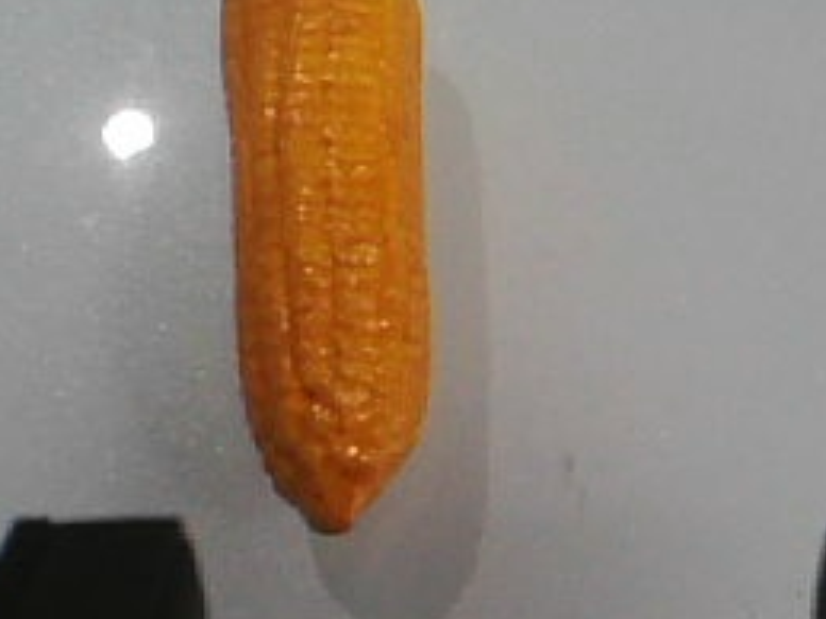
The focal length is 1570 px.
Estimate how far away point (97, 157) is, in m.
0.366
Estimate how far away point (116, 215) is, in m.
0.359
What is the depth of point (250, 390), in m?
0.305
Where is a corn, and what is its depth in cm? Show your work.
Position in the image: (323, 36)
Edge pixels: (236, 226), (420, 220)
Apparent size = sqrt((420 - 236)**2 + (226 - 220)**2) = 184 px
Real size ~ 3.7 cm
Depth = focal length * real size / apparent size = 1570 * 3.7 / 184 = 31.6 cm
